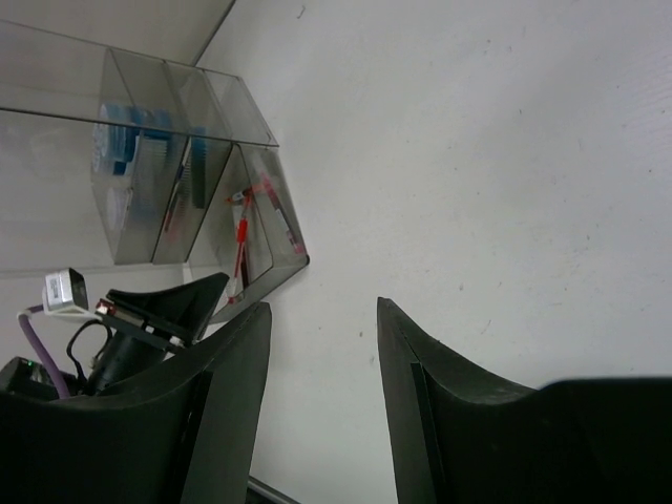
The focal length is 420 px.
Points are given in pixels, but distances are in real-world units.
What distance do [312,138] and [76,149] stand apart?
591 mm

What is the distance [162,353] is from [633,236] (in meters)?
0.406

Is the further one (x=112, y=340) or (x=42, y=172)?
(x=42, y=172)

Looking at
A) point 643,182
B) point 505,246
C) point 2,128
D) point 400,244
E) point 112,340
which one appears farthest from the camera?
point 2,128

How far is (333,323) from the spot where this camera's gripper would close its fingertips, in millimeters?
297

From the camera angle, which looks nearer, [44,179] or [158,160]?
[158,160]

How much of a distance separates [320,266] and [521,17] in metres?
0.288

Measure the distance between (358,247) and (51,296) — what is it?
303 millimetres

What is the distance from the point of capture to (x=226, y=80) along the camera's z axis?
57.4 cm

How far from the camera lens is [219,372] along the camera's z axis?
87mm

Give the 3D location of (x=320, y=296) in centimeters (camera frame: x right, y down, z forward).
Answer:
(-1.9, 4.6, 45.9)

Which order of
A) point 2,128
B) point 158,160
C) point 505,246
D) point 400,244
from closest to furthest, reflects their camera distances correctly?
1. point 505,246
2. point 400,244
3. point 158,160
4. point 2,128

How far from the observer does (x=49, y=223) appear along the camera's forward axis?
0.745 meters

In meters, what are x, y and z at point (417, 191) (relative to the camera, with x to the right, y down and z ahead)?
(0.066, -0.052, 0.344)

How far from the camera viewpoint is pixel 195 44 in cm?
70.4

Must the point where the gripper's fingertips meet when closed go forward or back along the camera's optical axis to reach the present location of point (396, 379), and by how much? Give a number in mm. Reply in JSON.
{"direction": "back", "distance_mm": 43}

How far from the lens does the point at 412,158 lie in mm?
347

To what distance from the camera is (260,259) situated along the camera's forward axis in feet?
1.855

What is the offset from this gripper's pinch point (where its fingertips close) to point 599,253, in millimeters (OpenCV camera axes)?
(156, -20, 88)

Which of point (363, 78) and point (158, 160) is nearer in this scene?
point (363, 78)

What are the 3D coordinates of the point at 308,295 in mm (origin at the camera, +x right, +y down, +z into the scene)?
(-34, 46, 478)

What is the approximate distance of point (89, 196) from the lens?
79.4 centimetres

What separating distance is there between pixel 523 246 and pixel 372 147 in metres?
0.171

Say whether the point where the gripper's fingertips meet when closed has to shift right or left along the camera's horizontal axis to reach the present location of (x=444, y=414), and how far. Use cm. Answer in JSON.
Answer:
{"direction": "right", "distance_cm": 2.0}

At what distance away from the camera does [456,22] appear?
307mm

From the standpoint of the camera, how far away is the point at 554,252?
257 millimetres

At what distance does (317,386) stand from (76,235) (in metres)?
0.582
